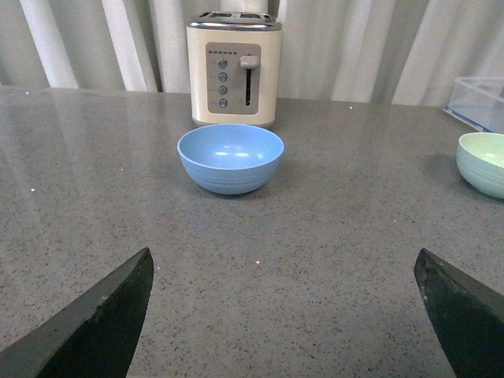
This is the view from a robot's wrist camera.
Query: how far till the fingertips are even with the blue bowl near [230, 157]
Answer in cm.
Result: 36.1 cm
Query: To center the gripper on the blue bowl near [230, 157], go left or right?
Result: left
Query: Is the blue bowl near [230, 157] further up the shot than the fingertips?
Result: yes
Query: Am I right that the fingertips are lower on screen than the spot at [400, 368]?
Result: no
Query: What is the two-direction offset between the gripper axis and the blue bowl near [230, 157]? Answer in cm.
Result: 4.0 cm left, then 12.2 cm down
